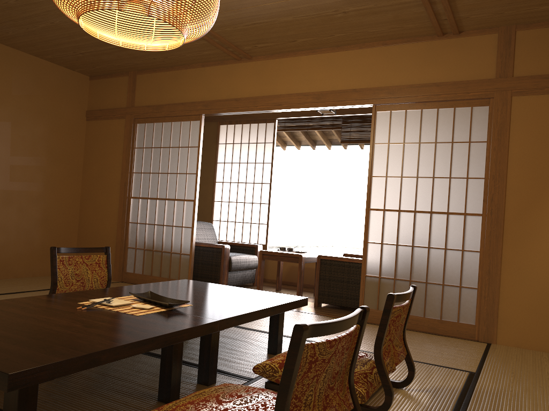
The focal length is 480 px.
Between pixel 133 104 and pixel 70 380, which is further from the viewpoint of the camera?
pixel 133 104

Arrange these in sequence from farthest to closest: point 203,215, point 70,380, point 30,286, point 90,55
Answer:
point 203,215 > point 90,55 > point 30,286 > point 70,380

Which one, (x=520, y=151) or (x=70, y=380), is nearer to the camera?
(x=70, y=380)

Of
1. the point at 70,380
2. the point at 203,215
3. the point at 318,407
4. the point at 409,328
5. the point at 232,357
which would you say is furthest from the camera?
the point at 203,215

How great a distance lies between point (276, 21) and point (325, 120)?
8.19ft

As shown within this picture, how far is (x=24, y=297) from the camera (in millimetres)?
2375

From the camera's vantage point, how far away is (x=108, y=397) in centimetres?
208

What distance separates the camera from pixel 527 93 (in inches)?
144

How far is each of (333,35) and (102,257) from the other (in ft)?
8.85

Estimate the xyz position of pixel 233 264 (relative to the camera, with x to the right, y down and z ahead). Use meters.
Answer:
(-0.47, 0.57, 5.47)

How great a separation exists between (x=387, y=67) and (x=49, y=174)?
3.99m

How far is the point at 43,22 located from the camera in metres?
4.35

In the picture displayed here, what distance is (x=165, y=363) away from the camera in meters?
2.08

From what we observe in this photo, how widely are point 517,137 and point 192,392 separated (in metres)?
3.05

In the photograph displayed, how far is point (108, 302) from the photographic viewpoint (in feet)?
7.69

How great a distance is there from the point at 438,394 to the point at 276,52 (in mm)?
3481

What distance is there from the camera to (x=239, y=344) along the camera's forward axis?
313cm

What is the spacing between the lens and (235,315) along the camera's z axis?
7.56 ft

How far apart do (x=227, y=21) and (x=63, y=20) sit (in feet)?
4.96

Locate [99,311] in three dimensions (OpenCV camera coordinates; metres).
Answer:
(-0.80, 0.44, 2.18)

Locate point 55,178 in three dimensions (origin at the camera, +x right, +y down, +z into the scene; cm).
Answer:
(-261, -44, 566)

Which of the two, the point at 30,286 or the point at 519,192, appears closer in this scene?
the point at 519,192

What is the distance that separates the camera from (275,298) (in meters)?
2.90
